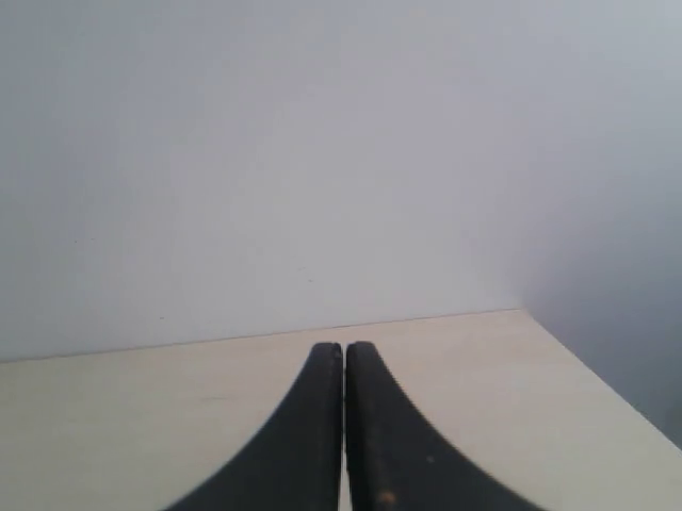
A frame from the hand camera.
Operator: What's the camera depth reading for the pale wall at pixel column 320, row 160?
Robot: 625 millimetres.
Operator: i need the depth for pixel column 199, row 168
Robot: 610 millimetres.
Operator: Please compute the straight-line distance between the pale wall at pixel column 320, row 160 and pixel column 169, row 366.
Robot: 315 millimetres.
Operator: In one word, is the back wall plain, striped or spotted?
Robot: plain
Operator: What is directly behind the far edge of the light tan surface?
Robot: a pale, plain wall
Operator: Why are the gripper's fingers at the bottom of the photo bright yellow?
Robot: They aren't yellow; the gripper's fingers are dark, almost black.
